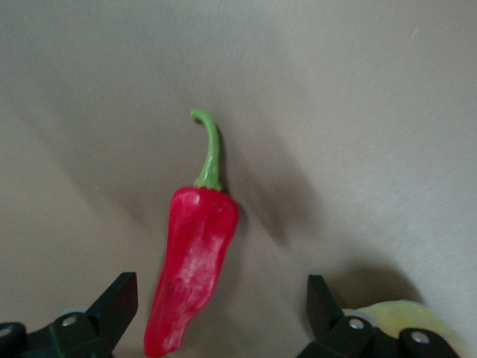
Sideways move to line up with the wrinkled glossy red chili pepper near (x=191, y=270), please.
Left 18 mm.
